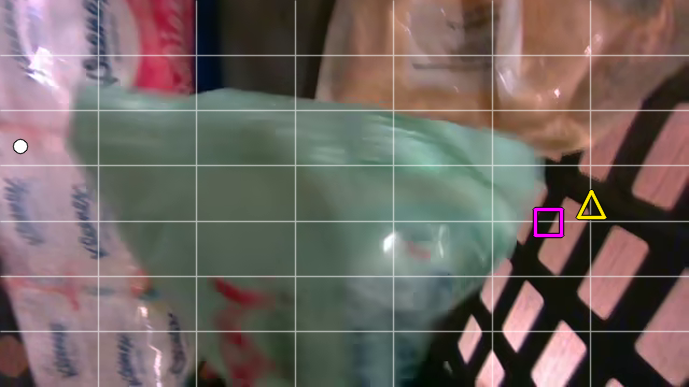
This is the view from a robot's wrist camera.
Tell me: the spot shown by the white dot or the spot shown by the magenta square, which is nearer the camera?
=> spot shown by the white dot
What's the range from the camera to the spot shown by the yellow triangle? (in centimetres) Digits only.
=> 11.2
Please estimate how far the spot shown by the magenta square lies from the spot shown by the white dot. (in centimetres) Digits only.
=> 17.5
